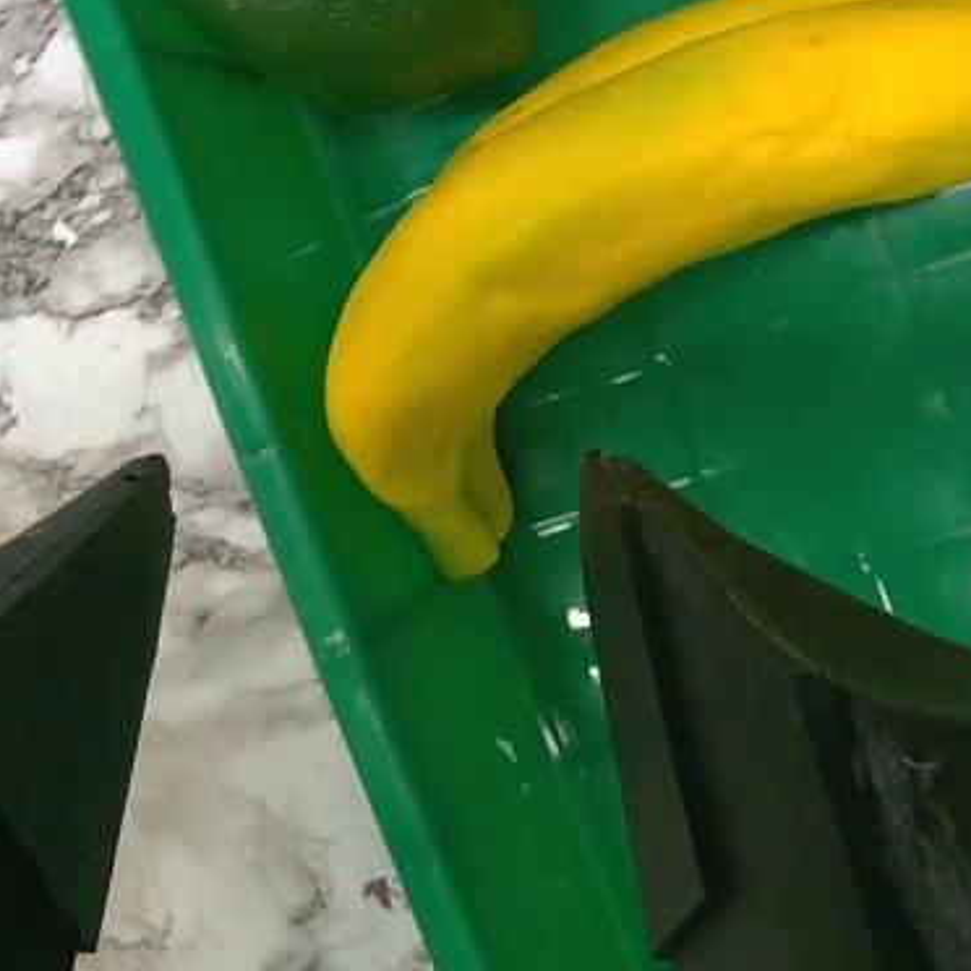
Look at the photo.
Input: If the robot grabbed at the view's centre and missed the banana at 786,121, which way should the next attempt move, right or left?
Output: right
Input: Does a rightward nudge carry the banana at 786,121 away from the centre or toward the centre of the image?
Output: away from the centre
